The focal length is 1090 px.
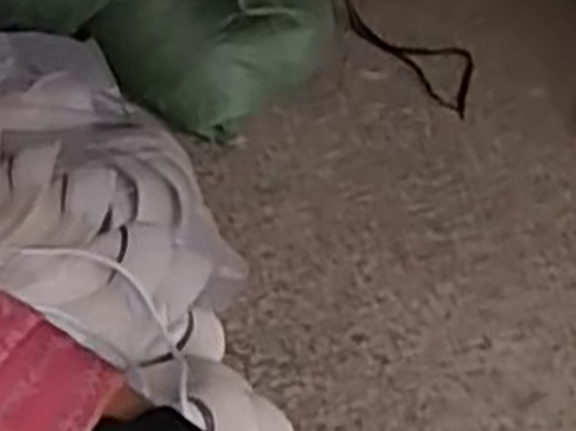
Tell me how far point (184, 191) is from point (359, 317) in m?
0.222

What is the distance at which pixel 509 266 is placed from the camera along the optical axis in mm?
1174

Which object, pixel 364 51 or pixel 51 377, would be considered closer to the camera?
pixel 51 377

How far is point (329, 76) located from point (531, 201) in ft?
0.919

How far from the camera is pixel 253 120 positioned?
1.233 m

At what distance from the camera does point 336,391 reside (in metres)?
1.032

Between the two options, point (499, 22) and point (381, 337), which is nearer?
point (381, 337)

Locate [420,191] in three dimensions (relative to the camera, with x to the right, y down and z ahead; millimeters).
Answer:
(146, -29, 1236)

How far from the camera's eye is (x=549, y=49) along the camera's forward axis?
1.528 meters

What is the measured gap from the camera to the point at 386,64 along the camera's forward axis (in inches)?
54.40

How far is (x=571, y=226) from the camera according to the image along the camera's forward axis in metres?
1.231

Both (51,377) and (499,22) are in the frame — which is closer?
(51,377)

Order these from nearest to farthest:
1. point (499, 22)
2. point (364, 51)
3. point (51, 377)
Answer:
point (51, 377) → point (364, 51) → point (499, 22)

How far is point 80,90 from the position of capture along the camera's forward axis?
1.040 metres

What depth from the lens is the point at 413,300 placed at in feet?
3.669

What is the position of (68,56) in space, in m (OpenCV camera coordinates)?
(-0.218, -0.157, 1.055)

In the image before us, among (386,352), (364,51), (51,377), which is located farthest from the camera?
(364,51)

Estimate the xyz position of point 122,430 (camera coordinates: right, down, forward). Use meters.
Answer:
(-0.043, 0.055, 0.286)

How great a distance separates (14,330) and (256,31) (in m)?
0.907

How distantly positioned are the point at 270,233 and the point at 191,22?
0.239 meters

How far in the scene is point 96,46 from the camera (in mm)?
1112

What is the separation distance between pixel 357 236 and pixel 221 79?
0.221m

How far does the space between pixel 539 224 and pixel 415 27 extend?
0.439m
